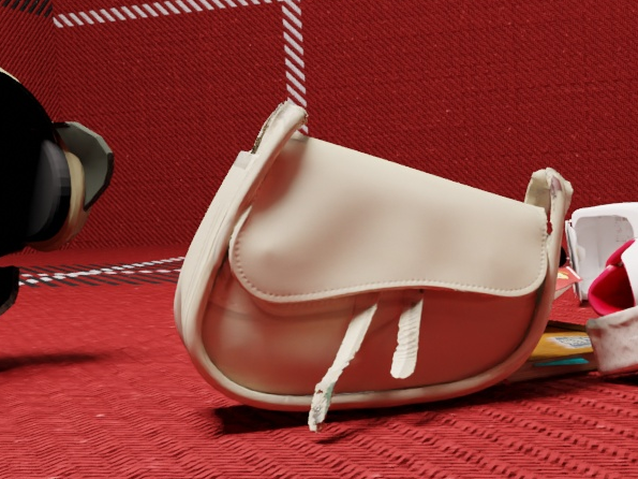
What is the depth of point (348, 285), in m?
0.526
